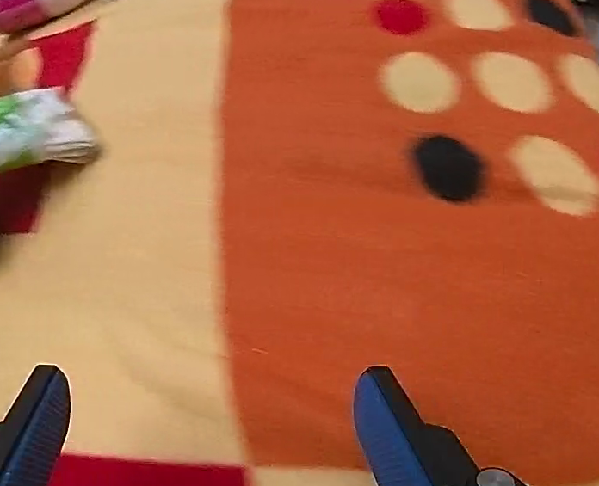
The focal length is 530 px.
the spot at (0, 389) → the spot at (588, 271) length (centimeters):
21
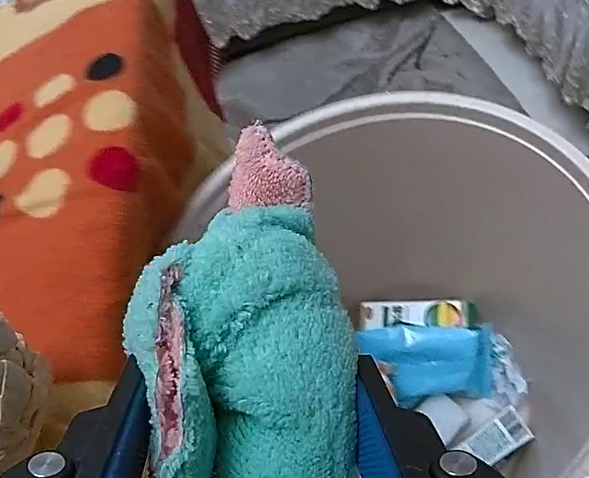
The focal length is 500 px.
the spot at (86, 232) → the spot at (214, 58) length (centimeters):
41
